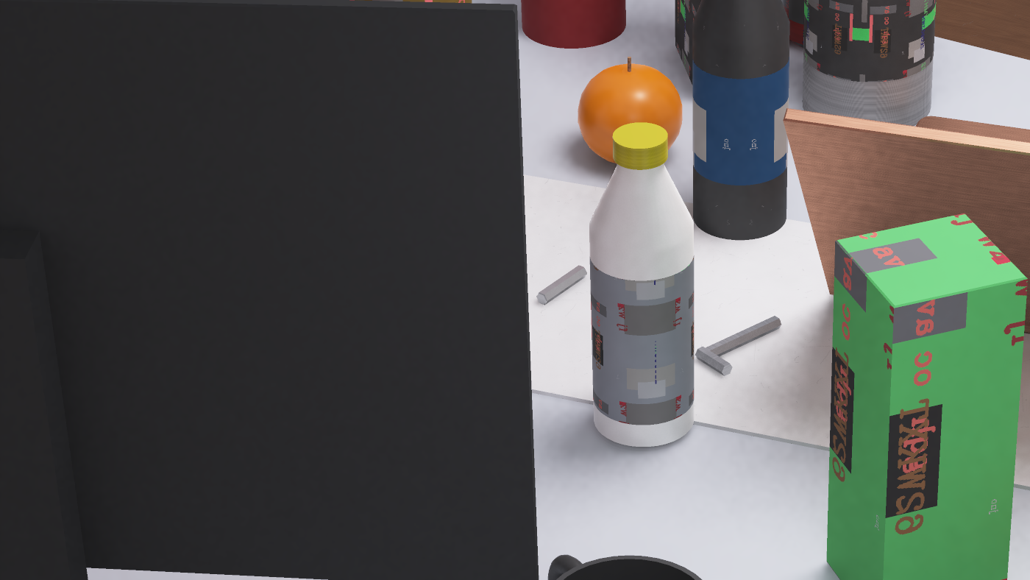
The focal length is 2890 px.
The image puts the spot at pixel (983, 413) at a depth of 1.44 m.
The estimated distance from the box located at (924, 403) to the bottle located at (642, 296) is 0.22 m.
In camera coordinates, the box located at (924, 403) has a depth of 1.43 m.
